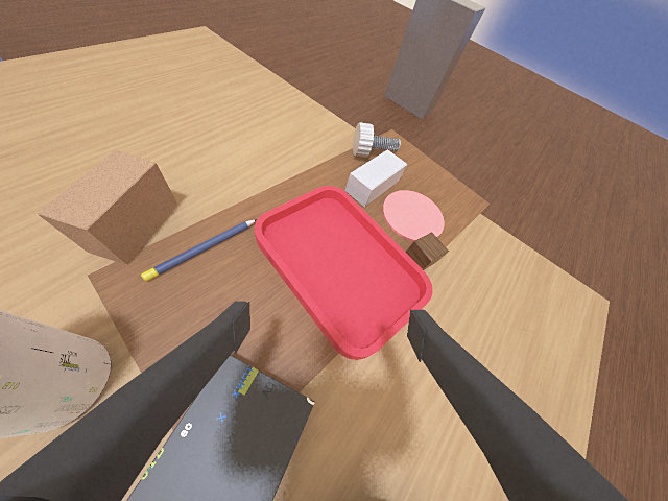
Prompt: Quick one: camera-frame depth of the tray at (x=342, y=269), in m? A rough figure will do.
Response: Maybe 0.29 m.

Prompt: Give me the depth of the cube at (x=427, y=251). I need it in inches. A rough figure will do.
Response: It's roughly 11 in from the lens.

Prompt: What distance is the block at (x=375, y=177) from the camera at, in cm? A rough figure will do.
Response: I'd estimate 33 cm.

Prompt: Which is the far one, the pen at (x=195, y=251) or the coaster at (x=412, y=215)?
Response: Looks like the coaster.

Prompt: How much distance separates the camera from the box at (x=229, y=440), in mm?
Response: Approximately 181 mm.

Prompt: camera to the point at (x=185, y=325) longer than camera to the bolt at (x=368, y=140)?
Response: No

